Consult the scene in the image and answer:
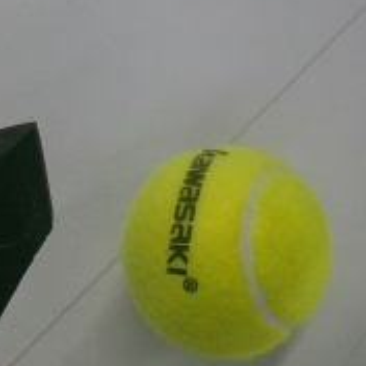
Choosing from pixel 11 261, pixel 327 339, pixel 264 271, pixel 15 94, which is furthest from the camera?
pixel 15 94

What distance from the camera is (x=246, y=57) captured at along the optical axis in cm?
21.2

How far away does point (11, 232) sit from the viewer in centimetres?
8.0

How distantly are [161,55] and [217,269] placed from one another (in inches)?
4.88

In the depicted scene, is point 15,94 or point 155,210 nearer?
point 155,210

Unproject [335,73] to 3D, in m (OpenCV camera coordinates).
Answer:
(0.075, -0.053, 0.214)

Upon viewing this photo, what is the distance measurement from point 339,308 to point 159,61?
133 millimetres

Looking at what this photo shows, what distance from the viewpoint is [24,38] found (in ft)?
0.673

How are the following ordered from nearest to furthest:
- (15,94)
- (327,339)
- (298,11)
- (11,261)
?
(11,261) < (327,339) < (15,94) < (298,11)

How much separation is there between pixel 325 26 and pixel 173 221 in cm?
15.5

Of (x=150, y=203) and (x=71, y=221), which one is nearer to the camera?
(x=150, y=203)

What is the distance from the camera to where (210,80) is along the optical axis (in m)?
0.207

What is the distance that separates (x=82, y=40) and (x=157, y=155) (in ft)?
0.211

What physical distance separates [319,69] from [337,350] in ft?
0.420

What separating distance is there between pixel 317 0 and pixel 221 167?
0.479 feet

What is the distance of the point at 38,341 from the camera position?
0.164 meters

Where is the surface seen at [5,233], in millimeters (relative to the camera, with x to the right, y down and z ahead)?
(-29, 9, 78)

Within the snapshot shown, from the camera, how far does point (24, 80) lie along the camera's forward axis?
19.8 cm

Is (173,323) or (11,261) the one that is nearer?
(11,261)

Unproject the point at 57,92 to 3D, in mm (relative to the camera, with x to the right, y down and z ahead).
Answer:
(-53, -38, 197)

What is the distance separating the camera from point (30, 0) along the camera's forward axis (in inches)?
8.34

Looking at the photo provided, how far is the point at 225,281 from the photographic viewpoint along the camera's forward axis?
116mm

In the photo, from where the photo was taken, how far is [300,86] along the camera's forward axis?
0.689ft
